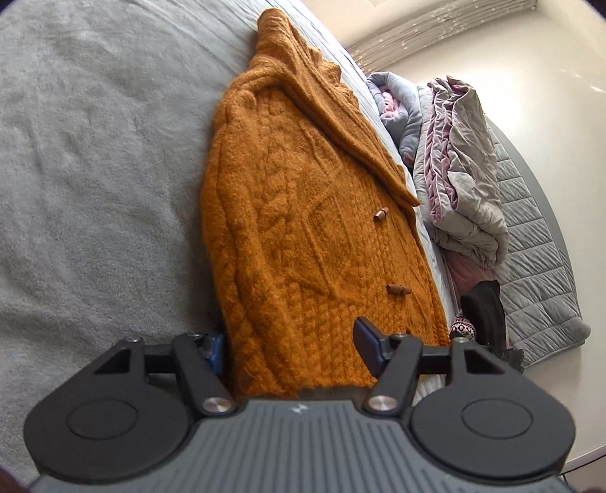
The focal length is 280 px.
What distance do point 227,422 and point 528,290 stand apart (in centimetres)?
136.8

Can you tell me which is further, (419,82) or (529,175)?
(419,82)

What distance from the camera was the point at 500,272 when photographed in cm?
103.0

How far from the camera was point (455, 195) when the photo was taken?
778 millimetres

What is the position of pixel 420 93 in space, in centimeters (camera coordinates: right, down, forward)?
(56.4, -75.3, 107.2)

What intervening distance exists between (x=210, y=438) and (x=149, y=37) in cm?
24.0

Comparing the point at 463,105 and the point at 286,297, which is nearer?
the point at 286,297

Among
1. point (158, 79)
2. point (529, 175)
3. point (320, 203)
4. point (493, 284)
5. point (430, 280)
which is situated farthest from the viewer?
point (529, 175)

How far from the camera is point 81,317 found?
3.02 inches

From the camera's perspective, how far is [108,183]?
101 millimetres

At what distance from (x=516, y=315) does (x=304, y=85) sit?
4.041ft

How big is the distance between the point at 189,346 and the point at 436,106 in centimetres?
123.1

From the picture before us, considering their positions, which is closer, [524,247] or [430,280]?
[430,280]

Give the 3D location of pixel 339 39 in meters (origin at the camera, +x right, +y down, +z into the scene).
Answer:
(0.347, -1.862, 1.897)

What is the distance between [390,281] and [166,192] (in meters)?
0.247

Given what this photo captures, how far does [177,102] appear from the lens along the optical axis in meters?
0.150

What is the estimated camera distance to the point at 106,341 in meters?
0.082

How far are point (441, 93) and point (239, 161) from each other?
1209 mm

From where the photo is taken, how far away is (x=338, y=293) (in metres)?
0.210

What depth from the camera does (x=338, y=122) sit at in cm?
32.4

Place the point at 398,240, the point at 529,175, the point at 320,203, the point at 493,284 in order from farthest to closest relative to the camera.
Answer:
the point at 529,175
the point at 493,284
the point at 398,240
the point at 320,203

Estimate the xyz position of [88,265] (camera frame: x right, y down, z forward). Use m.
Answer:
(-0.080, 0.004, 0.085)

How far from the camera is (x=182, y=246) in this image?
0.126 meters
